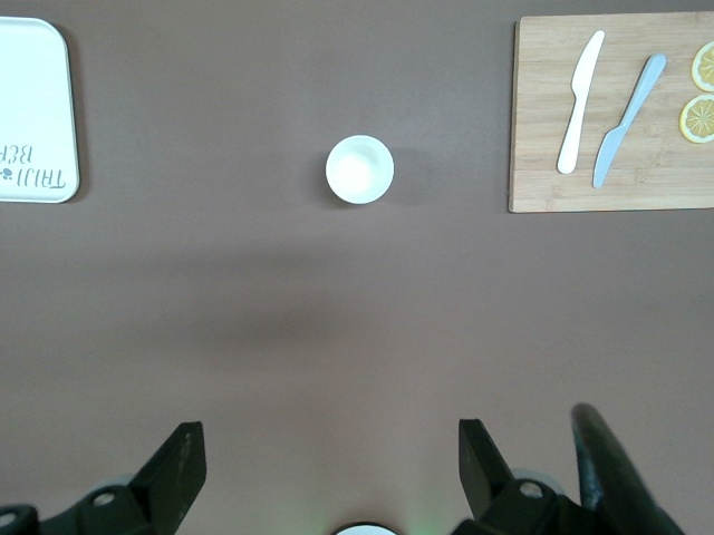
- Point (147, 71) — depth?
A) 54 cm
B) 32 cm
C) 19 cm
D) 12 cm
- A)
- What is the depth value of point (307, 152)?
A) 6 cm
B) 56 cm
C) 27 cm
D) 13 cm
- B)
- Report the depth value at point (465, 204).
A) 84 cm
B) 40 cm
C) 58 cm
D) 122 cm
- C)
